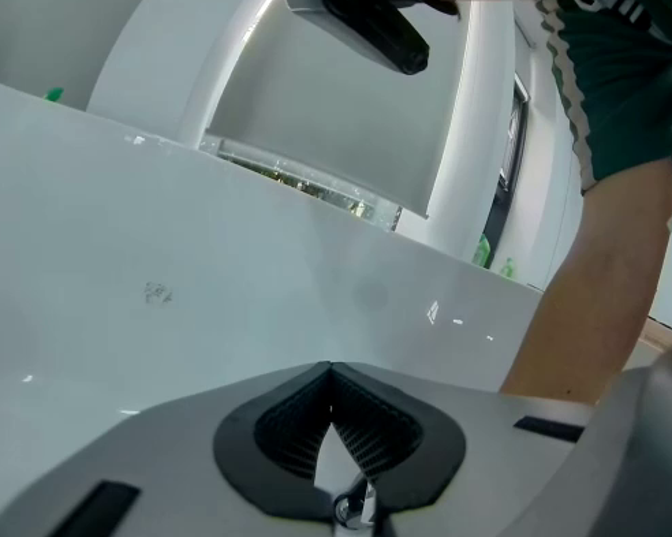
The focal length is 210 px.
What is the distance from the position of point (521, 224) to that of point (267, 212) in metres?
1.517

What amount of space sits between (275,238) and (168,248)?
14.1 cm

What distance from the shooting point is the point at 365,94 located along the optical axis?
1.623ft

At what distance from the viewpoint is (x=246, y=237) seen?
0.805ft

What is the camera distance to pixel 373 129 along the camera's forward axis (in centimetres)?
54.1

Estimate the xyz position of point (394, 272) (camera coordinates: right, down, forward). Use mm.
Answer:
(91, 7, 318)

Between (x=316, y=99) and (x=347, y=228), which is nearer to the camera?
(x=347, y=228)

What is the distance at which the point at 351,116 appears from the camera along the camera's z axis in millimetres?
502

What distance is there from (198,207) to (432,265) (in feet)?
1.160

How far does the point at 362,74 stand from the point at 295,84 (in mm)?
214

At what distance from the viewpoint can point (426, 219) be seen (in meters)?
0.717

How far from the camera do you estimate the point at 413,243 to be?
32.8 cm

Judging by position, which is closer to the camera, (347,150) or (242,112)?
(242,112)

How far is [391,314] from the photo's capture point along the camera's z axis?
12.65 inches

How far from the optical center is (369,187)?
0.588 metres

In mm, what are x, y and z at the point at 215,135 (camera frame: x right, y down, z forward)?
(-270, -299, 375)

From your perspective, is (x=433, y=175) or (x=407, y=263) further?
(x=433, y=175)

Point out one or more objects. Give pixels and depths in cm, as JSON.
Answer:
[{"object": "tub wall", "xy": [164, 284], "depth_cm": 22.6}]
